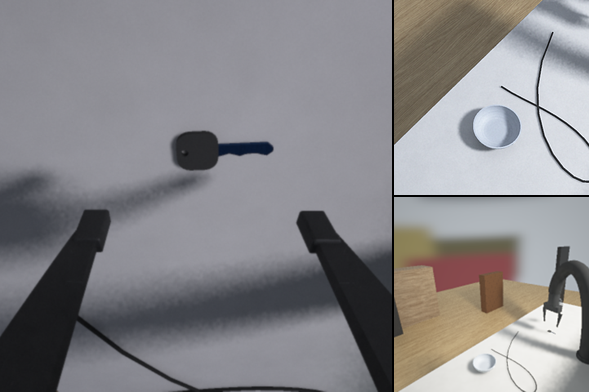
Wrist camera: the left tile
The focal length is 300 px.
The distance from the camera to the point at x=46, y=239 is 21 centimeters.
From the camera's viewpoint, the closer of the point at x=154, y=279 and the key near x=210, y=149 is the key near x=210, y=149.
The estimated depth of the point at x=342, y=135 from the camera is 16 centimeters.
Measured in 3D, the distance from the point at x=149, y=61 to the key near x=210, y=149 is 5 centimeters.
